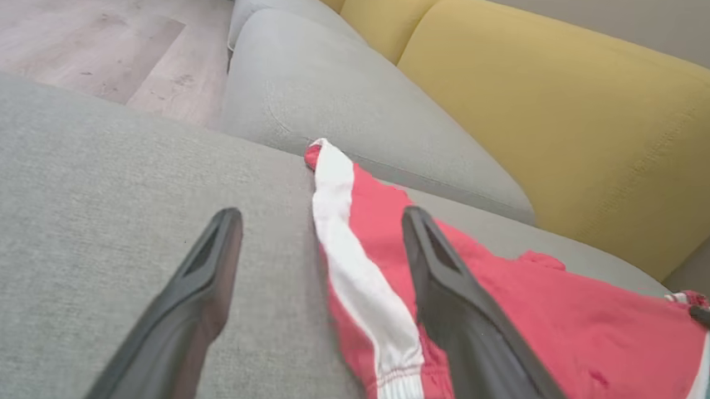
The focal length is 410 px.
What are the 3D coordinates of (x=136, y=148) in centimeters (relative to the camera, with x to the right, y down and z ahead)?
(-15.9, -3.7, 28.2)

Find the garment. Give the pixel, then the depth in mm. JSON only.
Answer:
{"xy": [369, 286], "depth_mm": 211}

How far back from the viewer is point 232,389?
16.8 centimetres

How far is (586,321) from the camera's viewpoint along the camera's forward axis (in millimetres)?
328

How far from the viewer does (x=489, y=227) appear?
0.471 meters

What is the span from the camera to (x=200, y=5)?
256.2 cm

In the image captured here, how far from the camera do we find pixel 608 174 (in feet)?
2.444

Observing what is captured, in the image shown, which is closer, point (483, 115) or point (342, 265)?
point (342, 265)

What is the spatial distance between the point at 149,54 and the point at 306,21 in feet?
2.069

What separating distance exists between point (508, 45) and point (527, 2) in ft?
2.061

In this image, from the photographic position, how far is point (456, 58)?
127.5 centimetres

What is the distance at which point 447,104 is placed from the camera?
1.236 m

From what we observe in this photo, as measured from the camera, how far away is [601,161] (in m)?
0.756

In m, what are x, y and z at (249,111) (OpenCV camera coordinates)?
(-0.174, -0.145, 0.654)

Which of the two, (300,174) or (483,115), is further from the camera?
(483,115)

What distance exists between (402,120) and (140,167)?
1.834 feet

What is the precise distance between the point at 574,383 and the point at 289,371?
0.174 m

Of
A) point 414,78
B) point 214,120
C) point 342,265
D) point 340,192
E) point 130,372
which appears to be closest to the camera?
point 130,372
